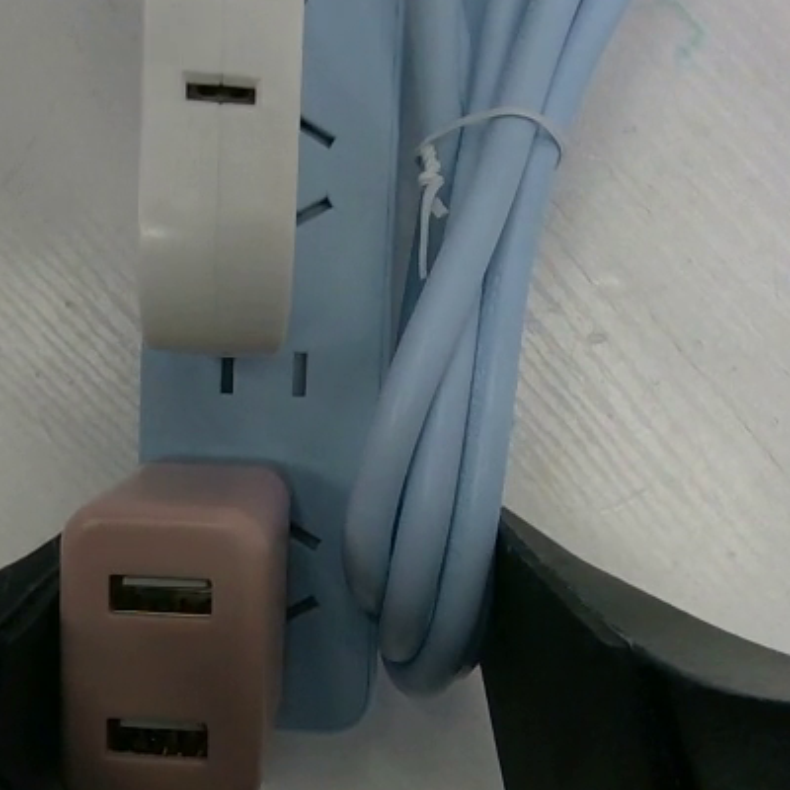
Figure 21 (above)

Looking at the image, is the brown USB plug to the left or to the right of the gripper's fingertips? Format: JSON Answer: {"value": "left"}
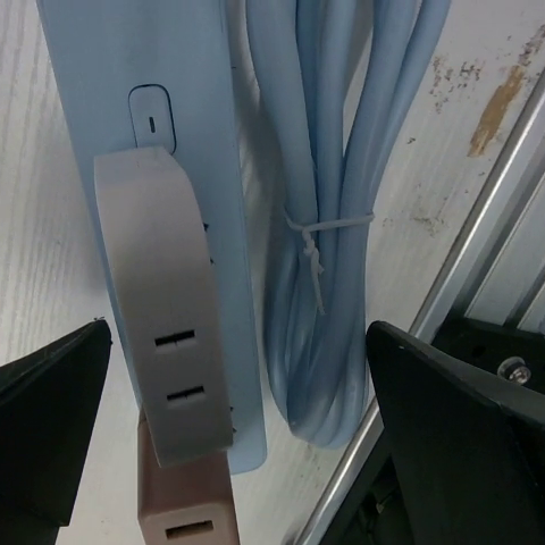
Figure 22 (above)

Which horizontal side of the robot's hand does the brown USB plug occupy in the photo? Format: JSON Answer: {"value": "left"}
